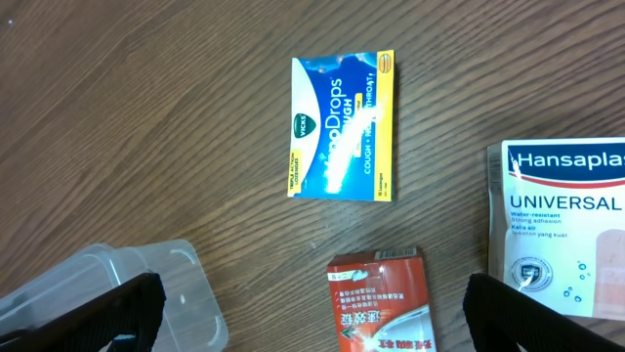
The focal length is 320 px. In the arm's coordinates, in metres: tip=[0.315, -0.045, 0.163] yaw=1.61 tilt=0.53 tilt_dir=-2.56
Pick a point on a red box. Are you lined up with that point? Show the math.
Red box: at (378, 288)
Going straight down, the gripper lands at: (371, 220)
Error right in the image ≈ 0.008 m
Error up in the image ≈ -0.045 m
Image right, in the arm's axes = (cos(yaw), sin(yaw)) = (cos(1.61), sin(1.61)) = (-0.039, 0.999)
Image up, in the arm's axes = (-sin(yaw), cos(yaw)) = (-0.999, -0.039)
Move = error right × image right + error up × image up = 0.008 × (-0.039, 0.999) + (-0.045) × (-0.999, -0.039) = (0.045, 0.010) m
New position = tip + move = (0.315, -0.045) + (0.045, 0.010) = (0.360, -0.035) m
Distance to move = √(0.045² + 0.010²) = 0.046 m
Lined up (within 0.02 m)? 0.046 ≥ 0.02, so no
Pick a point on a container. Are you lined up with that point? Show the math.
Container: at (83, 282)
Going straight down, the gripper lands at: (371, 220)
Error right in the image ≈ -0.325 m
Error up in the image ≈ -0.085 m
Image right, in the arm's axes = (cos(yaw), sin(yaw)) = (cos(1.61), sin(1.61)) = (-0.039, 0.999)
Image up, in the arm's axes = (-sin(yaw), cos(yaw)) = (-0.999, -0.039)
Move = error right × image right + error up × image up = -0.325 × (-0.039, 0.999) + (-0.085) × (-0.999, -0.039) = (0.098, -0.321) m
New position = tip + move = (0.315, -0.045) + (0.098, -0.321) = (0.413, -0.366) m
Distance to move = √(0.098² + (-0.321)²) = 0.336 m
Lined up (within 0.02 m)? 0.336 ≥ 0.02, so no
